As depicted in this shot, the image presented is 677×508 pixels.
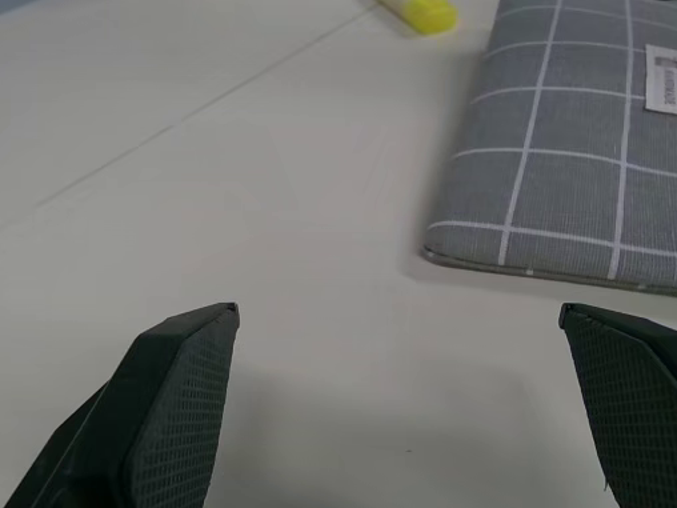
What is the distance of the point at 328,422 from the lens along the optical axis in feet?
0.471

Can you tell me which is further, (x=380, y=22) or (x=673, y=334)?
(x=380, y=22)

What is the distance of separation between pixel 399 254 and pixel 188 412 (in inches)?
5.34

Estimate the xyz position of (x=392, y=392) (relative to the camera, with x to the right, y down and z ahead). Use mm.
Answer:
(15, 40, 149)

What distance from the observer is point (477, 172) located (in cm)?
20.0

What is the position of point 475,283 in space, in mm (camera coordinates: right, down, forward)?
(48, 11, 184)

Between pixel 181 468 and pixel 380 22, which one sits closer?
pixel 181 468

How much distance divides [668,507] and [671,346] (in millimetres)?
22

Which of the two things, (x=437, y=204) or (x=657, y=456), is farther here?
(x=437, y=204)

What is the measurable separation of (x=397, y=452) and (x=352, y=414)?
0.057ft

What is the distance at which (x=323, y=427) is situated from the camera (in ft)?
0.467

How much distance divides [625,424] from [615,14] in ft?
0.844

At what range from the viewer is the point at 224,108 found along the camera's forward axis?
12.77 inches

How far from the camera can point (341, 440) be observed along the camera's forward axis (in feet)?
0.455

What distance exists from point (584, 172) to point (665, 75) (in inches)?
3.18

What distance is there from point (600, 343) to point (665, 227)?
10.8 cm

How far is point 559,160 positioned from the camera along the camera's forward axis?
196 mm

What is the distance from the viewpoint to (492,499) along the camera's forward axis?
117 millimetres

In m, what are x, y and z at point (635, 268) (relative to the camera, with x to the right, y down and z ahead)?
(0.094, 0.005, 0.164)

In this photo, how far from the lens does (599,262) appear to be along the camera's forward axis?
16.7cm

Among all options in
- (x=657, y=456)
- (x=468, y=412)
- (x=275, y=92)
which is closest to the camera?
(x=657, y=456)

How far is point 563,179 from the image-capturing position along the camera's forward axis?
0.620 ft

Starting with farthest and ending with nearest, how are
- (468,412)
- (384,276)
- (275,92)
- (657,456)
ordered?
(275,92), (384,276), (468,412), (657,456)
